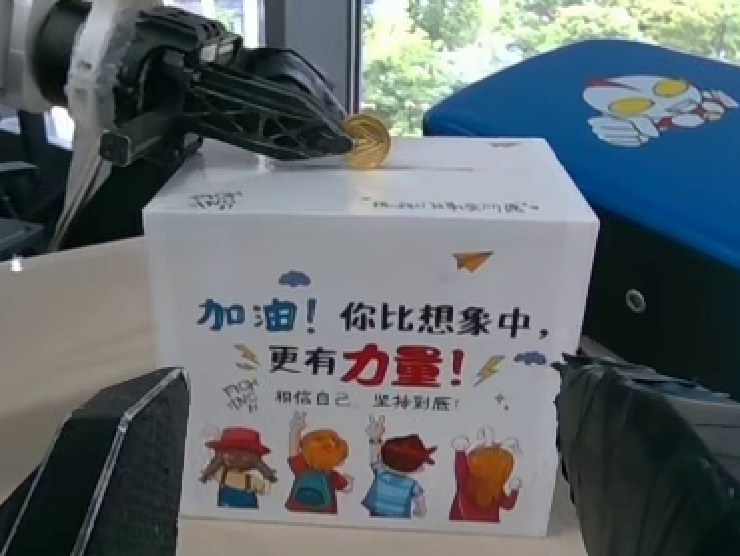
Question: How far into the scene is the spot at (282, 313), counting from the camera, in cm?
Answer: Looks like 30.2 cm.

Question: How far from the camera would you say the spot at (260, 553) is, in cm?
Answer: 32.0 cm or so.

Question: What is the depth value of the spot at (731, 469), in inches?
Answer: It's 2.8 in away.

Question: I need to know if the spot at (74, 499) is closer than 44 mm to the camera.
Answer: No.

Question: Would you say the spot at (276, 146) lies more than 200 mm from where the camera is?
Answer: Yes.

